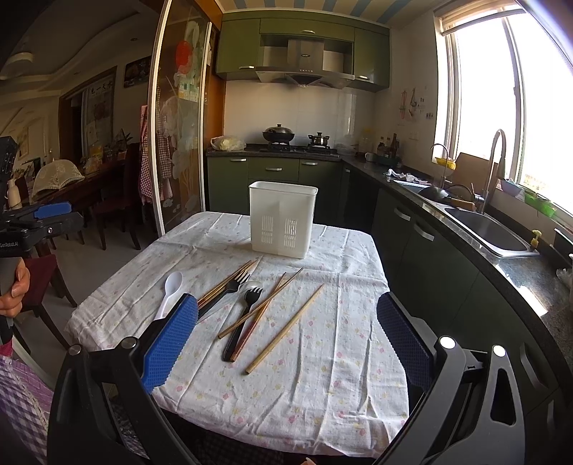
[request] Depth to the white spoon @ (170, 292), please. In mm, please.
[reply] Approximately 369 mm.
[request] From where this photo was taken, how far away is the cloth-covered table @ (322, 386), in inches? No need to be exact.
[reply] Approximately 9 in.
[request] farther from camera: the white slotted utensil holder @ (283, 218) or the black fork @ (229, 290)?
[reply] The white slotted utensil holder.
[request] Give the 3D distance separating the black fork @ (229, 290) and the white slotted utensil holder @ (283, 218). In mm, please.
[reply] Approximately 187 mm.
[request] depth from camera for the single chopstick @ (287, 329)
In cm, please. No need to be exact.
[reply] Approximately 32 cm.
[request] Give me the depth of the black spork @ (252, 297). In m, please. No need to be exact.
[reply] Approximately 0.37 m.
